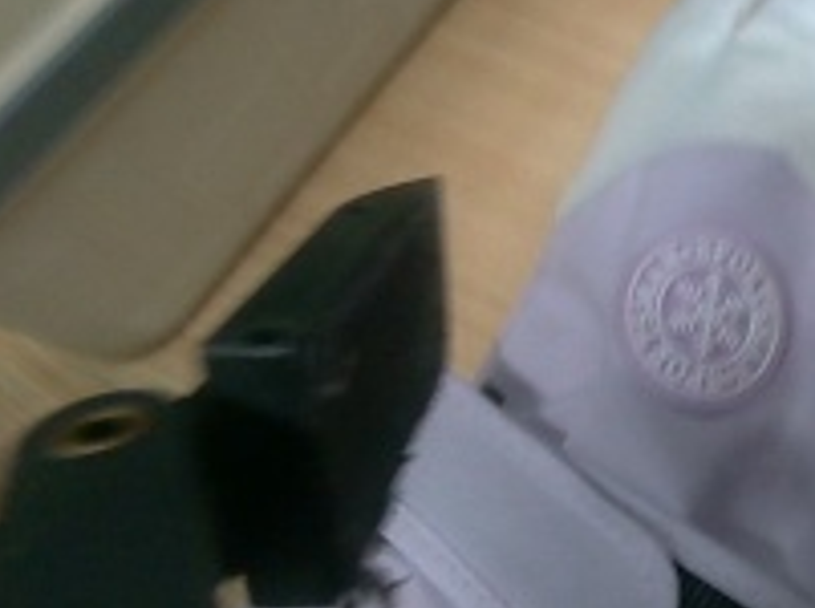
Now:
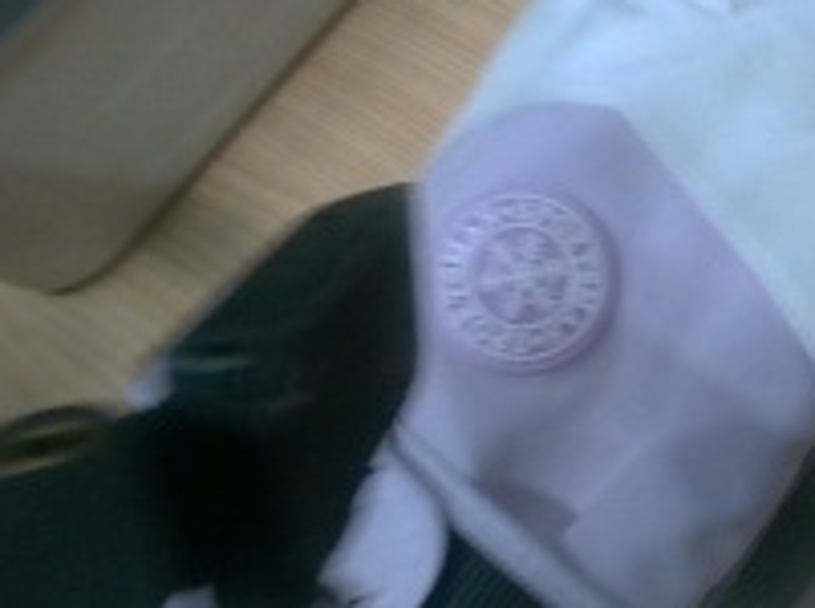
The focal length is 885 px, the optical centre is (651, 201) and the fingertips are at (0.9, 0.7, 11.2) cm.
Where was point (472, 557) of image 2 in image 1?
[707, 594]
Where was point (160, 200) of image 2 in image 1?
[226, 260]
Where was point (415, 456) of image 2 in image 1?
[623, 496]
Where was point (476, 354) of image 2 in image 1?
[673, 395]
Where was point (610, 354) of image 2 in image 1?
[791, 386]
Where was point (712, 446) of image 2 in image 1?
out of view
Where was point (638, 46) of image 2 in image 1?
[783, 88]
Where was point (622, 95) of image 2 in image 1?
[777, 136]
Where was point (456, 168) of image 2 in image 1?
[612, 211]
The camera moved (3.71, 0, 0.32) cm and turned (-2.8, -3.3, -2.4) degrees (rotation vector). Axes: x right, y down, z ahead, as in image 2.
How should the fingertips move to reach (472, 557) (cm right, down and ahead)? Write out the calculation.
Same point in image 1: (707, 594)
Lens distortion: small
Without the rotation = (707, 594) rotated by (2.8, 3.3, 2.4) degrees = (741, 548)
Parallax in x = 741 − 472 = 269 px
Pixels from centre = 741 − 651 = 90 px
Depth = (focal length × move right − pixels from centre × move ahead) / parallax = (885 × 3.71 − 90 × 0.32) / 269 = (3283.35 − 28.8) / 269 = 3254.55 / 269 = 12.1 cm
Right of the camera = (x − centre x) × depth / focal length = (472 − 651) × 12.1 / 885 = -2.4 cm
Down from the camera = (y − centre y) × depth / focal length = (557 − 201) × 12.1 / 885 = 4.9 cm
Offset = (right, down, depth) − fingertips = (-2.4, 4.9, 12.1) − (0.9, 0.7, 11.2) = (-3.3, 4.2, 0.9) cm
Would the fingertips close on that exact spot? no
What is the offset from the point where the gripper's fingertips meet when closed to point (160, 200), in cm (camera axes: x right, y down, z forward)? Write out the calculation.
Same point in image 1: (226, 260)
Lens distortion: small
Without the rotation = (226, 260) rotated by (2.8, 3.3, 2.4) degrees = (287, 199)
Parallax in x = 287 − 160 = 127 px
Pixels from centre = 287 − 651 = -364 px
Depth = (focal length × move right − pixels from centre × move ahead) / parallax = (885 × 3.71 − (-364) × 0.32) / 127 = (3283.35 − (-116.48)) / 127 = 3399.83 / 127 = 26.8 cm
Right of the camera = (x − centre x) × depth / focal length = (160 − 651) × 26.8 / 885 = -14.9 cm
Down from the camera = (y − centre y) × depth / focal length = (200 − 201) × 26.8 / 885 = 0.0 cm
Offset = (right, down, depth) − fingertips = (-14.9, 0.0, 26.8) − (0.9, 0.7, 11.2) = (-15.8, -0.7, 15.6) cm
Would the fingertips close on that exact spot? no
